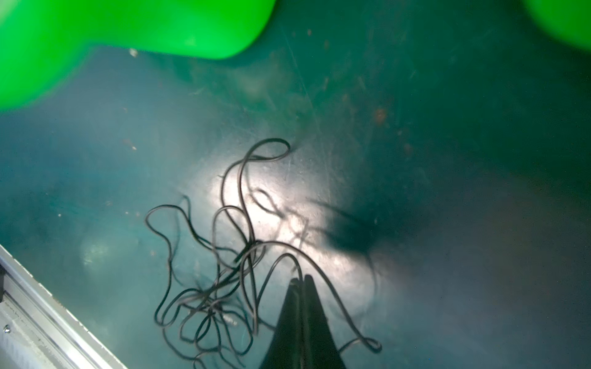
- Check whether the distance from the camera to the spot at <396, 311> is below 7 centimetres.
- no
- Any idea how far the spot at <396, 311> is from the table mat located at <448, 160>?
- approx. 8.1 centimetres
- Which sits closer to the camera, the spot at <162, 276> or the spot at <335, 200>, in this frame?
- the spot at <335, 200>
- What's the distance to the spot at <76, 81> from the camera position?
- approx. 16.9 centimetres
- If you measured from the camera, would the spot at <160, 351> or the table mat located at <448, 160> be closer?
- the table mat located at <448, 160>
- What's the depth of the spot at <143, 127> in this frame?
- approx. 15.3 centimetres
